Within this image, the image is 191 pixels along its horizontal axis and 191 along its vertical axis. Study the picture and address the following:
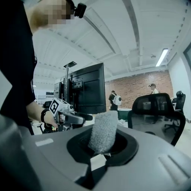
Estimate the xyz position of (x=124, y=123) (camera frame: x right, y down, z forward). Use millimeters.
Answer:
(1326, 1297, 2231)

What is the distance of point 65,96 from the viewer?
2.688 feet

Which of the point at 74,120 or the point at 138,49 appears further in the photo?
the point at 138,49

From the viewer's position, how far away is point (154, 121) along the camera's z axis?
0.912 feet

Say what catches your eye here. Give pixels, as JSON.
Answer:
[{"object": "cloth", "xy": [104, 130]}]

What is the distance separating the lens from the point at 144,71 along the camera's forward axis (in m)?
2.268

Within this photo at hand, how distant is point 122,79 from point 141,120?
3271 millimetres

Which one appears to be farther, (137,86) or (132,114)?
(137,86)

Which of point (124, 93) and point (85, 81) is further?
point (124, 93)

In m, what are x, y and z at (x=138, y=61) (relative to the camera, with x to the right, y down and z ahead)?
(2.070, -1.738, 2.028)

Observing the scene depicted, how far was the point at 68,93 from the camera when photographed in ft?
2.523

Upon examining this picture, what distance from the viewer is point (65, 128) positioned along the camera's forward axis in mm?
217

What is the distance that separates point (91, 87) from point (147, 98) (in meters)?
0.653

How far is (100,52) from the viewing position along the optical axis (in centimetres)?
184.8

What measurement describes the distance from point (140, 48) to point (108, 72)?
205.6 cm

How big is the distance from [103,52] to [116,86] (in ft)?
7.259

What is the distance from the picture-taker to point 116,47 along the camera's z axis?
4.110 ft

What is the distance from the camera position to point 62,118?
0.679 feet
